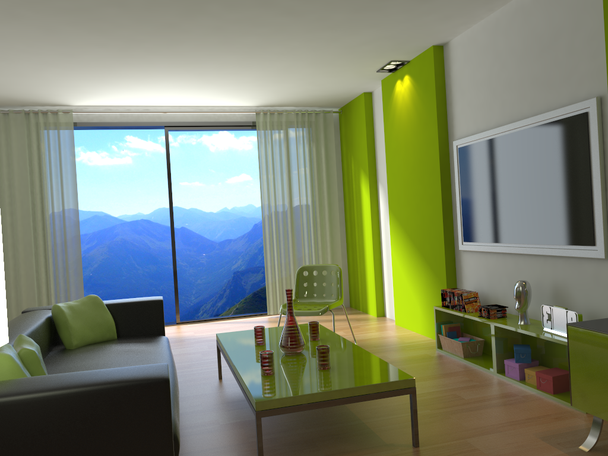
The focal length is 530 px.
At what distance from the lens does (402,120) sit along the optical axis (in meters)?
5.23

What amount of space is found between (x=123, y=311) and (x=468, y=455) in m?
2.70

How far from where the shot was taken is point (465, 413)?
9.94ft

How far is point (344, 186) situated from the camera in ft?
22.8

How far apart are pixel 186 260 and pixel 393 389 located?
34.3 feet

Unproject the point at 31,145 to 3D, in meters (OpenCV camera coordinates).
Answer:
(-3.05, -0.92, 5.90)

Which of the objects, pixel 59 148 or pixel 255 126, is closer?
pixel 59 148

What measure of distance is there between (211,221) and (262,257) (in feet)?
4.96

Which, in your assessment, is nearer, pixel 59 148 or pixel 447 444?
pixel 447 444

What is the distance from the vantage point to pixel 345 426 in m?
2.94

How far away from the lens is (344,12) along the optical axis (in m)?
3.76

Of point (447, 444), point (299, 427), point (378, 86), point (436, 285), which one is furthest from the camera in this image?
point (378, 86)

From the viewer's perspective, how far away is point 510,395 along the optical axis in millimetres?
3290

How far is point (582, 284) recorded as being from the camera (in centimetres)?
326

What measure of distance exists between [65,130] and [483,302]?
482cm

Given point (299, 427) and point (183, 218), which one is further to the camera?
point (183, 218)

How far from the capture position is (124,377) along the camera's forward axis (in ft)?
6.23

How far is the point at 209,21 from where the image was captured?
12.4ft

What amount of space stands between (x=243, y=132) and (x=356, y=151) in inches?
266

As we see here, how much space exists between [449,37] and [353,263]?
10.5ft

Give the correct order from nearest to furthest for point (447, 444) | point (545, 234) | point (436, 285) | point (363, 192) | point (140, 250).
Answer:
point (447, 444) < point (545, 234) < point (436, 285) < point (363, 192) < point (140, 250)

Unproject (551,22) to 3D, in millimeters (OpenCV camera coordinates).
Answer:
(1590, -1315, 3376)

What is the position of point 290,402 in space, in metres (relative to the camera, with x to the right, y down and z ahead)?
(-0.06, 0.81, 2.45)
